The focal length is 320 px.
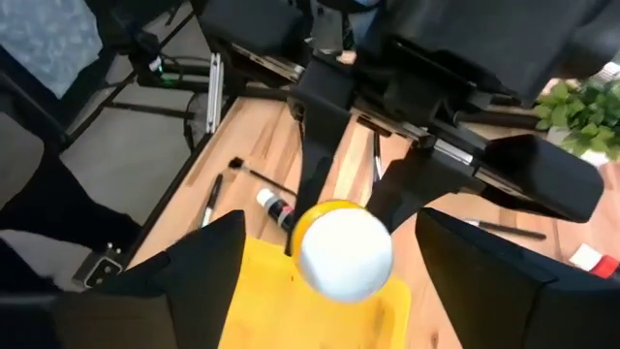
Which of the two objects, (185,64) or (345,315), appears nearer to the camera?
(345,315)

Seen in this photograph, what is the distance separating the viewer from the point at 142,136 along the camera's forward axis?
1980 mm

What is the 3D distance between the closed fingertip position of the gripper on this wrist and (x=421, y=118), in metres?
0.058

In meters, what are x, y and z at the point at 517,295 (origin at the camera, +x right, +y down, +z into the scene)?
(0.045, 0.027, 0.067)

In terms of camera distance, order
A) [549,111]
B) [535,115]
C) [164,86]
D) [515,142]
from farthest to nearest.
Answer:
1. [164,86]
2. [535,115]
3. [549,111]
4. [515,142]

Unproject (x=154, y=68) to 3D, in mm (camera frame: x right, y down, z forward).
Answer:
(-365, -246, 743)

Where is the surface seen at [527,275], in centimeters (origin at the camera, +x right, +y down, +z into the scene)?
(4.5, 2.2, 6.5)

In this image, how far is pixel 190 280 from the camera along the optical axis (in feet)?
0.221

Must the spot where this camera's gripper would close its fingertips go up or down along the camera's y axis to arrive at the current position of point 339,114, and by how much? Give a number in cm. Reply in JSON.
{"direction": "up", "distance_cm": 4.2}

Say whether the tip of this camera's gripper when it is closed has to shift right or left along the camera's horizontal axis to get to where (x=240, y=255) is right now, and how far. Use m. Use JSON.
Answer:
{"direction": "left", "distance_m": 0.032}

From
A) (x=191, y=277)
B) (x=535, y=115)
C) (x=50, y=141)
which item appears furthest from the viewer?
(x=50, y=141)

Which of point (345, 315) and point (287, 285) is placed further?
point (287, 285)

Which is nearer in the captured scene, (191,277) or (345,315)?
(191,277)

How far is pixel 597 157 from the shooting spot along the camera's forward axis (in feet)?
1.426

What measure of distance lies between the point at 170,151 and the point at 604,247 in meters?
1.895

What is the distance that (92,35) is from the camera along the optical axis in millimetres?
2300

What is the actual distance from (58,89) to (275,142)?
2.132m

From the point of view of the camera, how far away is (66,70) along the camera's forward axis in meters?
2.057

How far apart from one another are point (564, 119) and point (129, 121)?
2292 millimetres

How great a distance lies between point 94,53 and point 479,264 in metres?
2.909

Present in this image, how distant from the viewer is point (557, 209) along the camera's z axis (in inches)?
5.12

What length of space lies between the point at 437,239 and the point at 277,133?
0.532 m

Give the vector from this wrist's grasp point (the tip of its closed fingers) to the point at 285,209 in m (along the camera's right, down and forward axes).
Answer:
(-0.045, 0.037, 0.359)

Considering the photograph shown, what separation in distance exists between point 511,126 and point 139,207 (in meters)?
1.665

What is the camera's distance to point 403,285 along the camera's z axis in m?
0.347

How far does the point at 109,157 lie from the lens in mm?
1900

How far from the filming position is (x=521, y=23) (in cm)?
8.1
